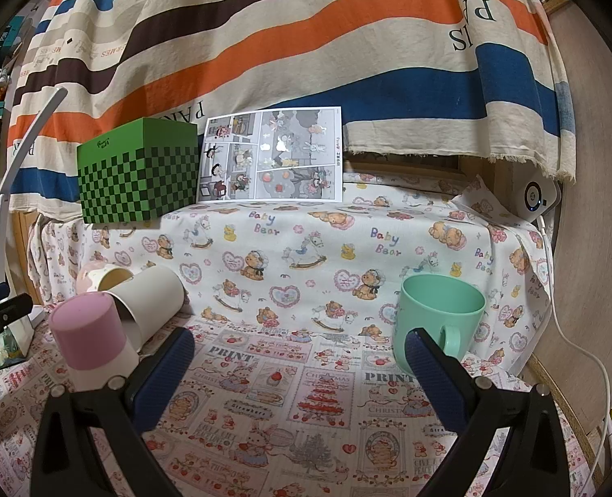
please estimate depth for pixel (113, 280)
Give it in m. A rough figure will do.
Close to 0.27 metres.
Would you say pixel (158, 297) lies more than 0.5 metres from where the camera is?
no
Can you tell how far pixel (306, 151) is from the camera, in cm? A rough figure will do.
Its depth is about 35 centimetres.
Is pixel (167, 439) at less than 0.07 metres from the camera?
no
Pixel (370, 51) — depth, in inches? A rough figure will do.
The camera is 9 inches from pixel (370, 51).
